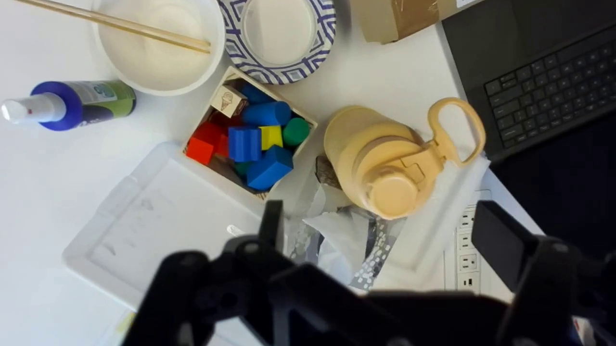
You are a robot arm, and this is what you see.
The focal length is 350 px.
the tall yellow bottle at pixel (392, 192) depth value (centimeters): 29.0
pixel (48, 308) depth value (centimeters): 59.0
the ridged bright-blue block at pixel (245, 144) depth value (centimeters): 44.9
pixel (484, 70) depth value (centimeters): 51.6
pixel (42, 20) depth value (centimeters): 47.1
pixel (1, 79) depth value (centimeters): 48.9
